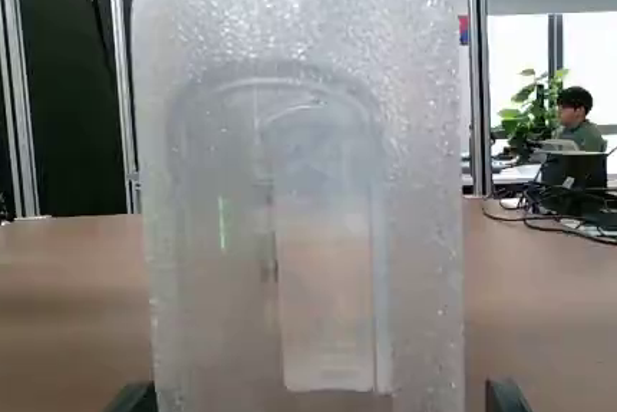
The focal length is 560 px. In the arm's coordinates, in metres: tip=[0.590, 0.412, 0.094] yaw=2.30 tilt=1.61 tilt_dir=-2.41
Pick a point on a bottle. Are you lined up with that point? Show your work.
Bottle: at (296, 36)
Going straight down, the gripper lands: below the image
Offset right in the image ≈ -0.002 m
Offset up in the image ≈ -0.023 m, after correcting for the viewing angle (in raw pixels, the point is above the landing spot)
Image right, in the arm's axes = (cos(yaw), sin(yaw)) = (cos(2.30), sin(2.30)) = (-0.666, 0.746)
Image up, in the arm's axes = (-sin(yaw), cos(yaw)) = (-0.746, -0.666)
Move = offset right × image right + offset up × image up = -0.002 × (-0.666, 0.746) + (-0.023) × (-0.746, -0.666) = (0.018, 0.014) m
New position = tip + move = (0.590, 0.412) + (0.018, 0.014) = (0.608, 0.426) m
Distance to move = √(0.018² + 0.014²) = 0.023 m
Lined up (within 0.02 m)? 0.023 ≥ 0.02, so no
